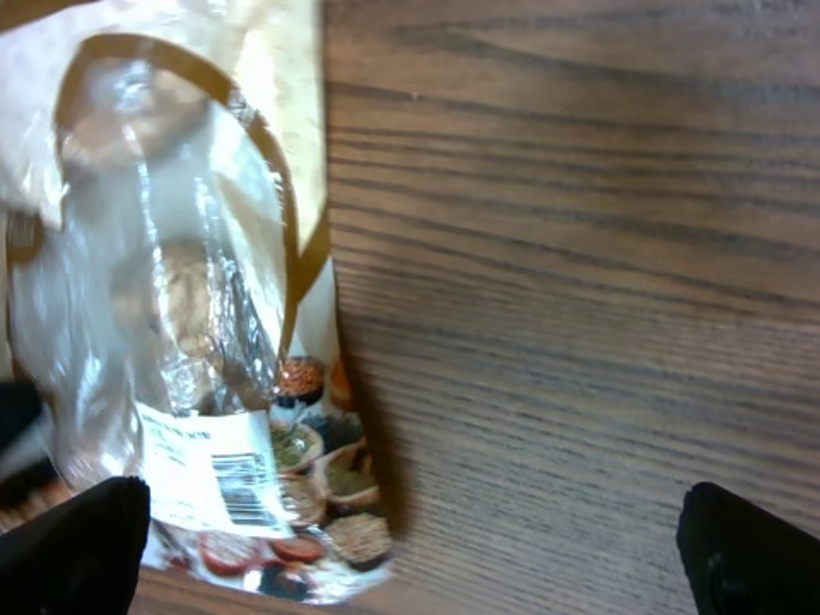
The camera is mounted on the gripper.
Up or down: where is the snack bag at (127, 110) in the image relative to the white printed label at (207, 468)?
up
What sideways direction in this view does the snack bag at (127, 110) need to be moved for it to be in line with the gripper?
right
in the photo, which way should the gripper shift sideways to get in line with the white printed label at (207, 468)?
left
